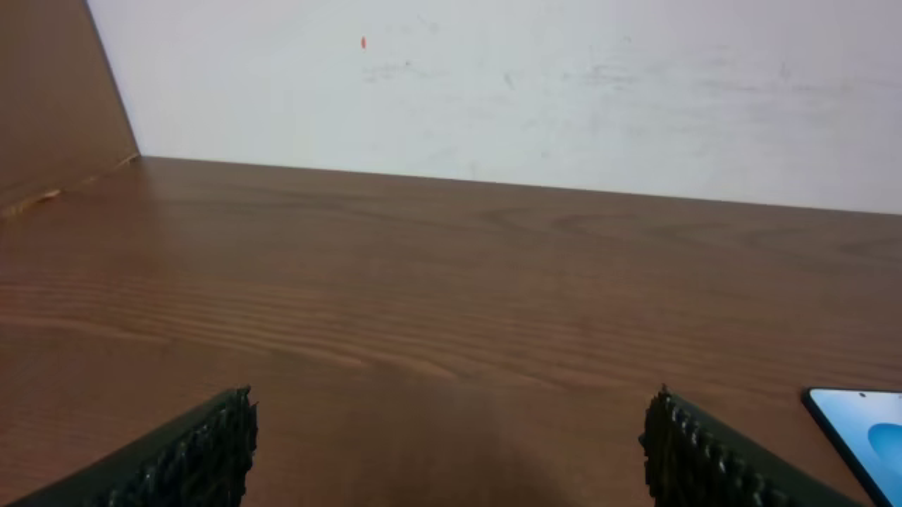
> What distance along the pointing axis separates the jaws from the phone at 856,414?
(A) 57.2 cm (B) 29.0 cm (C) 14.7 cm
C
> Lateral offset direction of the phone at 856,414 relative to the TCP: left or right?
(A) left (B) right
B
